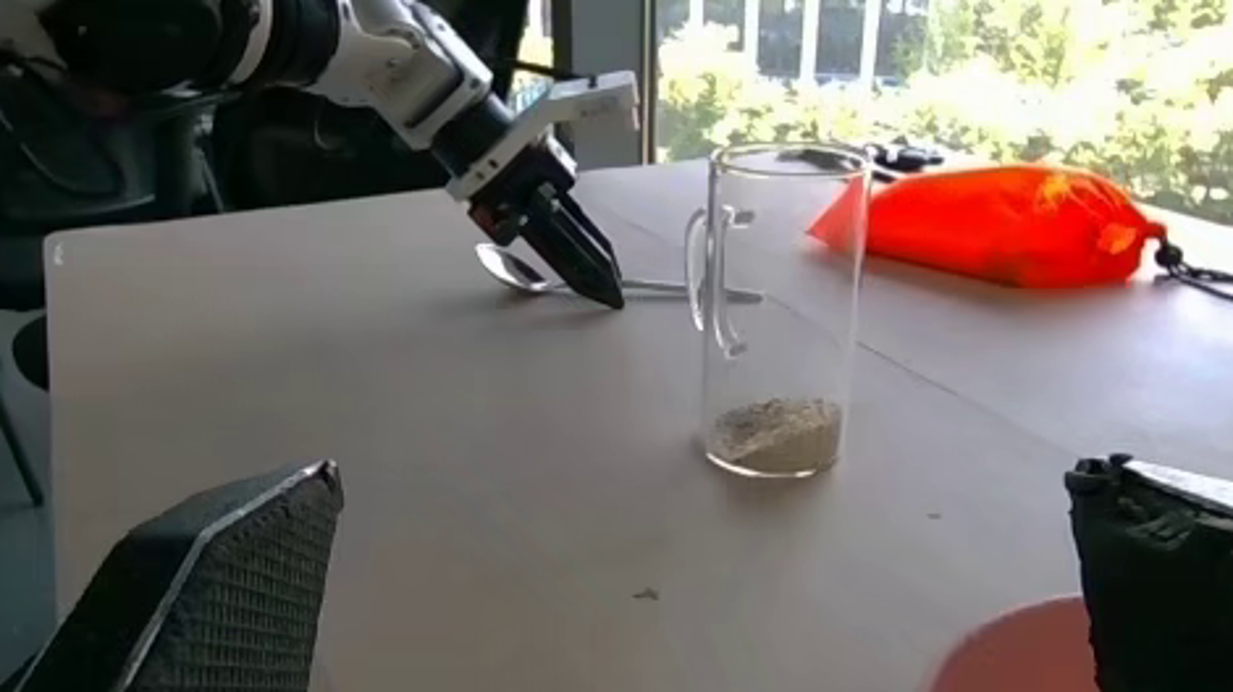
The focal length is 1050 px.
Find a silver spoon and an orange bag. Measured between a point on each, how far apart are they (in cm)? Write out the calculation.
Silver spoon: pixel (502, 263), depth: about 65.3 cm
Orange bag: pixel (1008, 224), depth: about 63.8 cm
Difference across the image: about 31.3 cm
Depth difference = 65.3 - 63.8 = 1.5 cm
Total distance = sqrt(difference across the image^2 + depth difference^2) = sqrt(31.3^2 + 1.5^2) = 31.3 cm
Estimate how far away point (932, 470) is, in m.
0.442
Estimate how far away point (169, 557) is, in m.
0.074
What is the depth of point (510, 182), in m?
0.577
